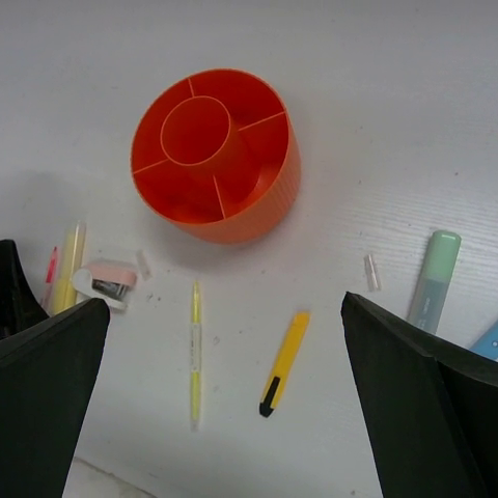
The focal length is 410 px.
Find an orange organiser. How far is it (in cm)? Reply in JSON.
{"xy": [217, 166], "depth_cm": 33.5}
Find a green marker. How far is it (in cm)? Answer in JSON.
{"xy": [431, 291], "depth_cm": 35.1}
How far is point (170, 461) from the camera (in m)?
0.397
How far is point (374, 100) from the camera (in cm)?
42.2
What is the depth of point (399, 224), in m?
0.387
